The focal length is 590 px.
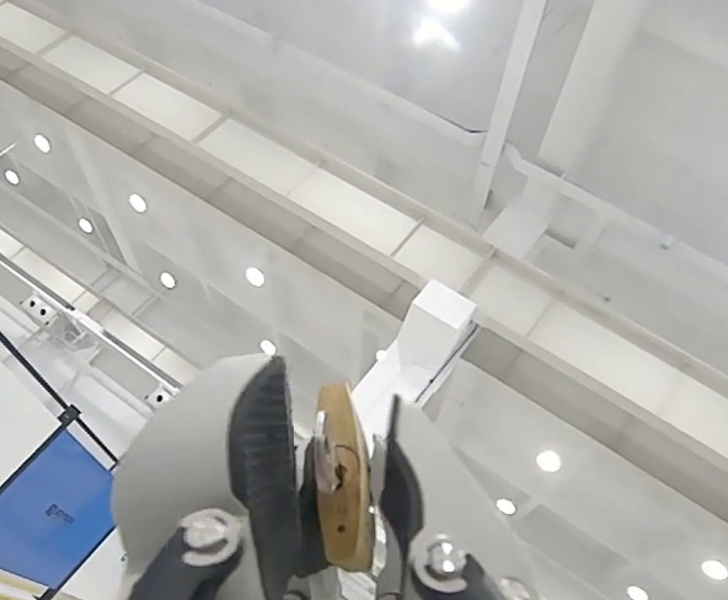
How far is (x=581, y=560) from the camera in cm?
590.4

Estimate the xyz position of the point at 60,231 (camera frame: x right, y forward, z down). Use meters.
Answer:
(-3.712, 7.336, -0.841)

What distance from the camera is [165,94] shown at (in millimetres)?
6100

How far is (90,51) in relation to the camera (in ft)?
20.822

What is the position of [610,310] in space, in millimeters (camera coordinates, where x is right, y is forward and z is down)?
(2021, 4908, 85)

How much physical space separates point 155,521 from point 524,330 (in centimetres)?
488.8

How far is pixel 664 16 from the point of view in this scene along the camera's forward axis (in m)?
3.494

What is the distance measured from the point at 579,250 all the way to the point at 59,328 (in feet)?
18.306

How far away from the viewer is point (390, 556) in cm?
10.5

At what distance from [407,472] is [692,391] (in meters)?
5.079

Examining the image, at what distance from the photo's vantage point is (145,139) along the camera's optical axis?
5907 mm

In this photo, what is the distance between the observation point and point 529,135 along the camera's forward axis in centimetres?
454.1

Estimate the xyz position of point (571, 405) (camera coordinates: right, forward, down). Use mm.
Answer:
(1701, 4772, 849)

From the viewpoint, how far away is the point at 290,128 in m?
6.122

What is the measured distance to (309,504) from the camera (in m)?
0.128
